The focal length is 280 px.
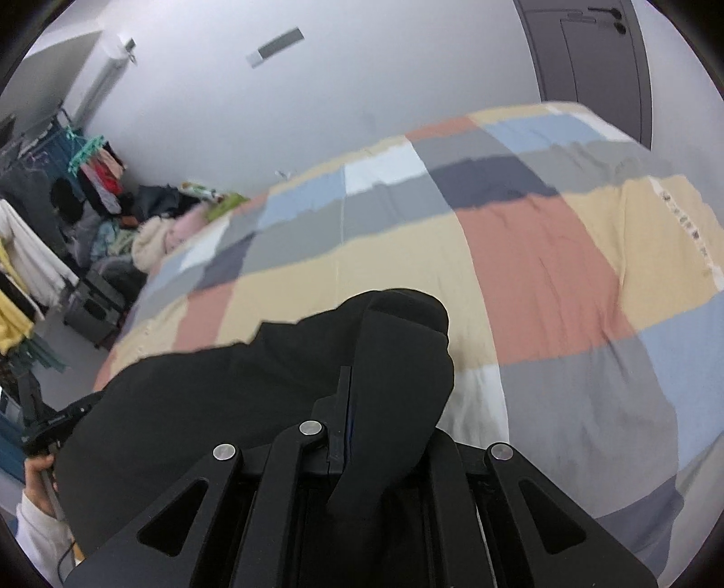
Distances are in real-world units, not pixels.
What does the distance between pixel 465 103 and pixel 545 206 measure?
1.428 m

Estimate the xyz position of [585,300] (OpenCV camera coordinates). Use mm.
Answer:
(240, -2, 223)

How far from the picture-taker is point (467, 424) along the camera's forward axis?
218mm

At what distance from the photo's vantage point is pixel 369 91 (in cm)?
122.8

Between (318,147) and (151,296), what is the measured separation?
1270 mm

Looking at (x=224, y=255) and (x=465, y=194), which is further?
(x=224, y=255)

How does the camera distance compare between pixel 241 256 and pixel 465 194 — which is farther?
pixel 241 256

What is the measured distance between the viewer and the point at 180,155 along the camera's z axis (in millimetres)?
1423

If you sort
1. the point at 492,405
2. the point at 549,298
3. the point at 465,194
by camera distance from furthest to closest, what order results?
the point at 465,194 → the point at 549,298 → the point at 492,405

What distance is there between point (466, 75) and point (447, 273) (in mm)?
1549

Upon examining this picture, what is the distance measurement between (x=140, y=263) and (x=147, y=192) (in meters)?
0.529

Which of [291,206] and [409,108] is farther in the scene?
[409,108]

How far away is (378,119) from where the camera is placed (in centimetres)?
136.6

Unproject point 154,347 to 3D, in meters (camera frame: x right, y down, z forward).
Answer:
(-0.523, 0.115, 0.561)

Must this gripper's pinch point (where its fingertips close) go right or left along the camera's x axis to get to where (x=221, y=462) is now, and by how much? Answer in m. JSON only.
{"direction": "left", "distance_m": 0.040}

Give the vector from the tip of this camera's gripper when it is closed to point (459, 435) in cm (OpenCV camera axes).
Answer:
(8.7, 8.2, 8.5)

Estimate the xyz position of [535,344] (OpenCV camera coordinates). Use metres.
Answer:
(0.171, 0.041, 0.229)

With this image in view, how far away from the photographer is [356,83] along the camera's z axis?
118.9 centimetres

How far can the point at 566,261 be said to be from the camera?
0.256 metres

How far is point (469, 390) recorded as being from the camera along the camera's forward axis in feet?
0.771

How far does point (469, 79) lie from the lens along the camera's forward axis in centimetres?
111.0

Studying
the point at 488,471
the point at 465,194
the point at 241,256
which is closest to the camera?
the point at 488,471

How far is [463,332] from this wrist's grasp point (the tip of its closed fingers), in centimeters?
17.9

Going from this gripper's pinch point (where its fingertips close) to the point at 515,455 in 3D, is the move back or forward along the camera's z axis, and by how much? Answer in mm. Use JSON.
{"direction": "back", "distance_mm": 66}

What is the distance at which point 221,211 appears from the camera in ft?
4.961

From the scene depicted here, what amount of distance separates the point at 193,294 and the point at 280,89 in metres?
1.328

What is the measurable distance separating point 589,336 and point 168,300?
92.2cm
